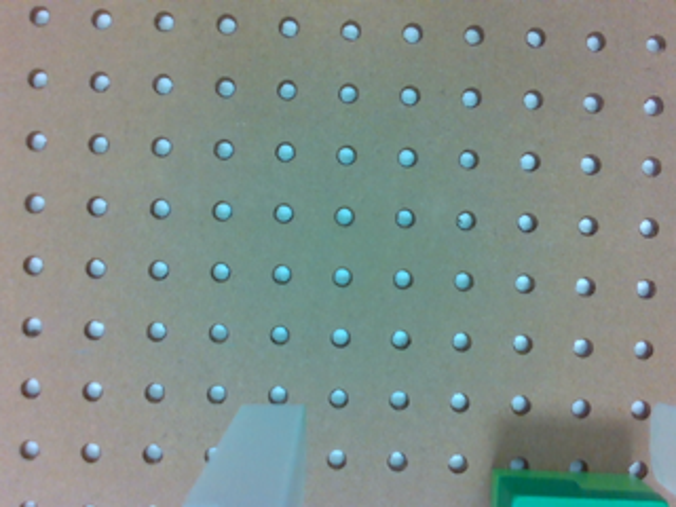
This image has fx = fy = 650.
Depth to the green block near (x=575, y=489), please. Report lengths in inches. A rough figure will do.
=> Depth: 10 inches.
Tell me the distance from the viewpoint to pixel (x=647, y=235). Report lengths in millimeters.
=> It's 274 millimeters away.
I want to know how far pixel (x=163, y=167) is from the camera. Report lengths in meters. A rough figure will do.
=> Pixel (x=163, y=167) sits about 0.27 meters away.
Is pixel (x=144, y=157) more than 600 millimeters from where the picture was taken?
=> No.
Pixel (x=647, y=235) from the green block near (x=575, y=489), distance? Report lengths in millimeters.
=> About 108 millimeters.
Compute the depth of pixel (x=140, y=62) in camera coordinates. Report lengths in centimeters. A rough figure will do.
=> It's 27 centimeters away.
